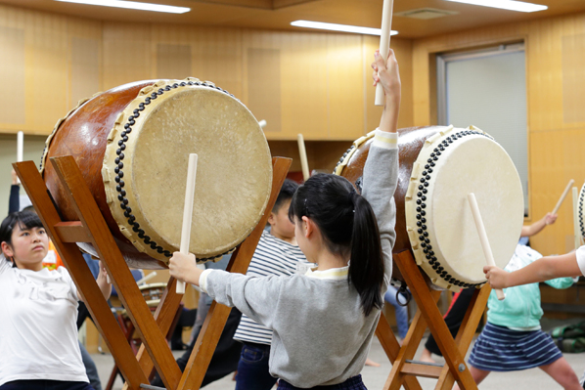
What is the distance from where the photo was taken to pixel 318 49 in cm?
808

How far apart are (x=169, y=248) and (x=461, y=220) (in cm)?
104

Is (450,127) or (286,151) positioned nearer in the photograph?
(450,127)

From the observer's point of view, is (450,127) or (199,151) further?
(450,127)

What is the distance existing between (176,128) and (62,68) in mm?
5304

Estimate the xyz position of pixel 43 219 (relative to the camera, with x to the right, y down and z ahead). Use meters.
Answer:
(-0.61, 0.06, 2.12)

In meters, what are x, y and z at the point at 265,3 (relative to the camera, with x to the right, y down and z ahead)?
(-0.22, -1.56, 7.10)

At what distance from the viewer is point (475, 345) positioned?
399cm

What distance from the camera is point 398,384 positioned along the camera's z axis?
113 inches

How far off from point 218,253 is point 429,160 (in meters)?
0.83

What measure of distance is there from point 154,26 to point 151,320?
5.70 metres

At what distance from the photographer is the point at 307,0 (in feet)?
22.4

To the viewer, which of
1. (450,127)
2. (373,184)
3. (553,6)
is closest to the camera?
(373,184)

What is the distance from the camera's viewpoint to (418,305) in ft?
8.77

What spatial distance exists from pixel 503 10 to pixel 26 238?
544cm

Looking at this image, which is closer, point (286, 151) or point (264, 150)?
point (264, 150)

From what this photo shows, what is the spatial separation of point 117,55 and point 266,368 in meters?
4.93

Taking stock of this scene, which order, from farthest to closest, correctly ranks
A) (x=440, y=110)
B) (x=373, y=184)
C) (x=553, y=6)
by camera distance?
(x=440, y=110) → (x=553, y=6) → (x=373, y=184)

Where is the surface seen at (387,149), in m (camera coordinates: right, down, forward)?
(0.23, -0.11, 2.05)

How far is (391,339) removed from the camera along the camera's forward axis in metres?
2.90

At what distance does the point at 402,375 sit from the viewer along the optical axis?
2.87 m

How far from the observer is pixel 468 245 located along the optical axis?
271 centimetres

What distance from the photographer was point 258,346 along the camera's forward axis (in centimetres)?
292
